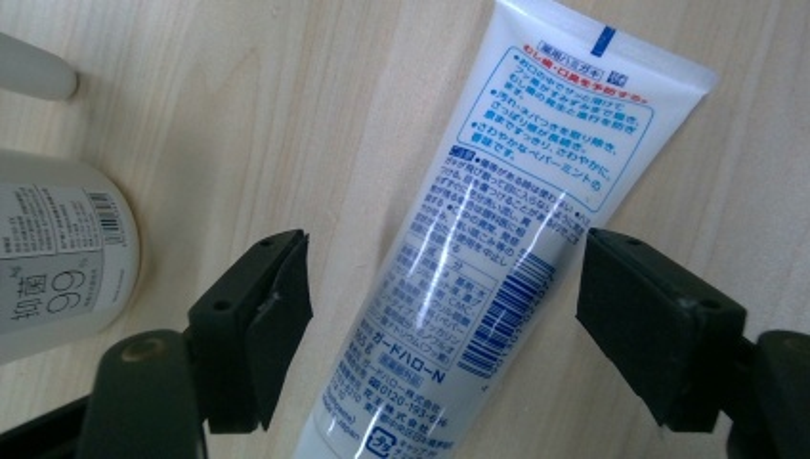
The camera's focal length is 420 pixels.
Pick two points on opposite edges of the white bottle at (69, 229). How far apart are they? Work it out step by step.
Real size ≈ 6.2 cm
Edges: (69, 161), (69, 341)
Size in the image = 341 − 161 = 180 px
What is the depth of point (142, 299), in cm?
15.8
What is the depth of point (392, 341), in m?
0.101
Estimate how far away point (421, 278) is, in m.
0.103
